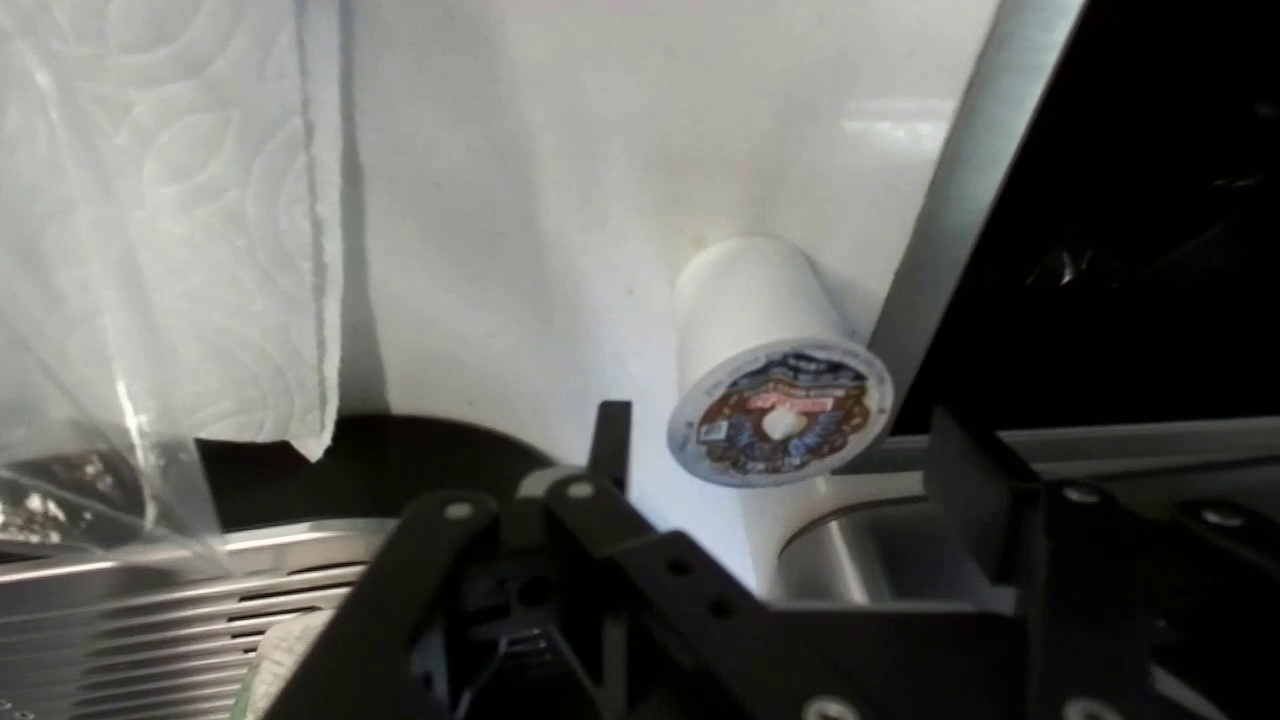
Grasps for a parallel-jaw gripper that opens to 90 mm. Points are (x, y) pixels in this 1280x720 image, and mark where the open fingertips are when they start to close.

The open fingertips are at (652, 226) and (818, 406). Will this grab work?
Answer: Yes

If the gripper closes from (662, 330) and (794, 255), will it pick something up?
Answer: No

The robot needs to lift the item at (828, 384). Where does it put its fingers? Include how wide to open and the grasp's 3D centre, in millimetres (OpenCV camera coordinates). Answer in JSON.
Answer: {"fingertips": [[617, 367], [897, 286]], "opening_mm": 70, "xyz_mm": [26, -8, 178]}

